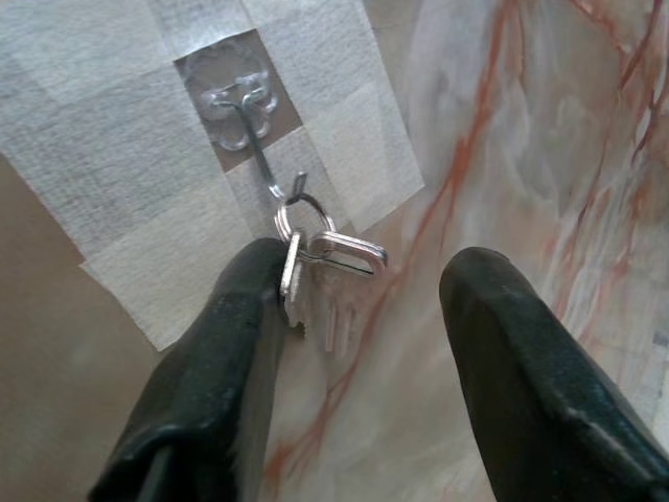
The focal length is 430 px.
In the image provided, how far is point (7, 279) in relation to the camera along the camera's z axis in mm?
77

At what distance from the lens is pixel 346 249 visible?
0.397ft

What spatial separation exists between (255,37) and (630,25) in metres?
0.230

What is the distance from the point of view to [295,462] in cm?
14.2

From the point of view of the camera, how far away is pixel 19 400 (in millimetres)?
83

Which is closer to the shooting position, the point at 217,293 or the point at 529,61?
the point at 217,293

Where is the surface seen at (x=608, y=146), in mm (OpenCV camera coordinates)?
(163, -62, 252)

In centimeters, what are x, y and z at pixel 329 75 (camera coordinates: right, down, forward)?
(-0.2, -4.5, 11.0)

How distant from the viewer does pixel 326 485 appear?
159 mm

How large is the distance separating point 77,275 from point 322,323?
2.71 inches

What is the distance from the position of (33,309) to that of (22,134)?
32 millimetres

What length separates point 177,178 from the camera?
0.092 meters

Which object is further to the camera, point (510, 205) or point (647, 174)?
point (647, 174)

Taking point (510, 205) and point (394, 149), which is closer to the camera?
point (394, 149)

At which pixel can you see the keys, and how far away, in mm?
(315, 256), 119 mm

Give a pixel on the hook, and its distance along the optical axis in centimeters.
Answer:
[256, 146], 10.2 centimeters

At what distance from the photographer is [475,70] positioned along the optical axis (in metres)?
0.148

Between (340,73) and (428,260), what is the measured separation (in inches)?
3.09

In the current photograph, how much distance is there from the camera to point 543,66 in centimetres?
17.7
